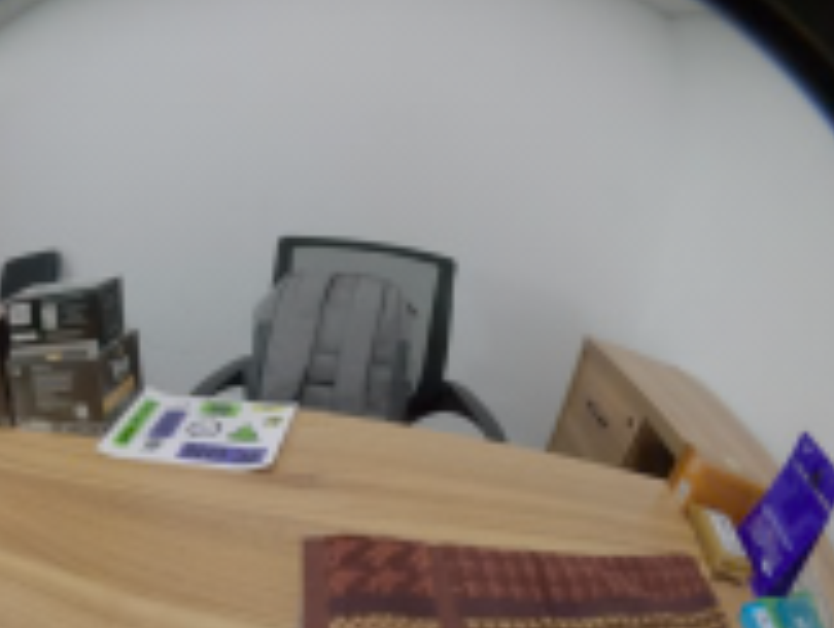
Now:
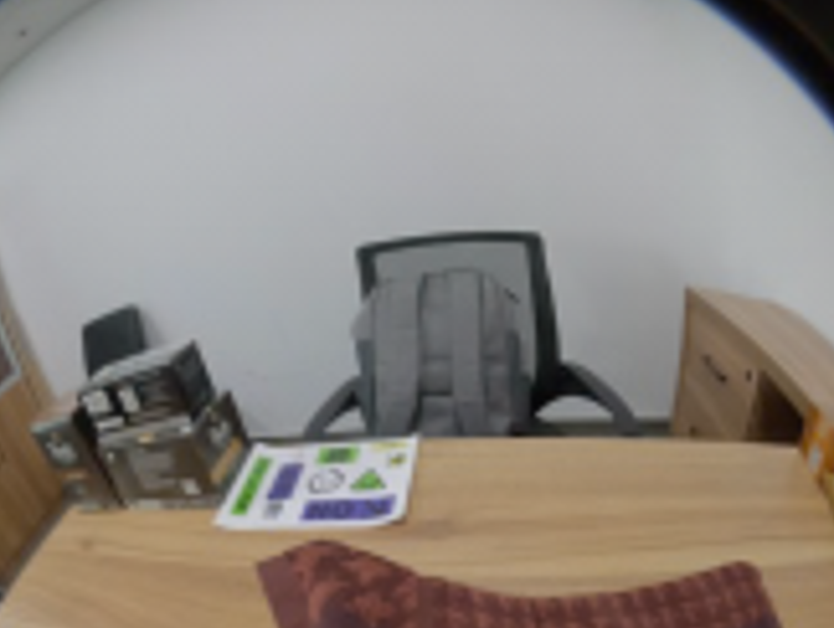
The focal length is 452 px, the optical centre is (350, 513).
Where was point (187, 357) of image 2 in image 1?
[110, 289]
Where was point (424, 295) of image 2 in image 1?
[330, 293]
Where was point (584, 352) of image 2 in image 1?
[468, 376]
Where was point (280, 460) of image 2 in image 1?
[166, 405]
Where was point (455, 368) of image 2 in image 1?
[343, 363]
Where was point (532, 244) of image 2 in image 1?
[445, 268]
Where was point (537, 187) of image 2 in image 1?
[468, 220]
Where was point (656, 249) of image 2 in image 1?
[567, 299]
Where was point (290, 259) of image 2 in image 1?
[213, 237]
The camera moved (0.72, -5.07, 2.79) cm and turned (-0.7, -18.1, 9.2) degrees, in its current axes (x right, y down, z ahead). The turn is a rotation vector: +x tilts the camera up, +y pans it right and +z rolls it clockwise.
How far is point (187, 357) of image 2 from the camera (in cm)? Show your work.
Match in image 1: (110, 289)
Lens distortion: too large to triangulate
Depth by eye ≈ 40.9 cm
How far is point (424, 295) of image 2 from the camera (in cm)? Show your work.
Match in image 1: (330, 293)
Lens distortion: too large to triangulate
Depth by eye ≈ 78.4 cm
